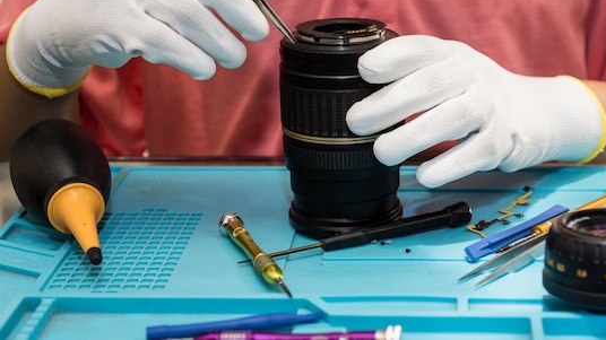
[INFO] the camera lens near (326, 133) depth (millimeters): 866
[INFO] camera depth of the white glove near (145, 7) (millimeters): 897
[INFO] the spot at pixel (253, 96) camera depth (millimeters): 1113
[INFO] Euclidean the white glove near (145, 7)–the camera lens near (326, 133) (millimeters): 144
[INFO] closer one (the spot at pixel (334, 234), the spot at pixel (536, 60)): spot at pixel (334, 234)
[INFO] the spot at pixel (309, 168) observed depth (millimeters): 882
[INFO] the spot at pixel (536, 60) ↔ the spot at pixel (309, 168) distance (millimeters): 303
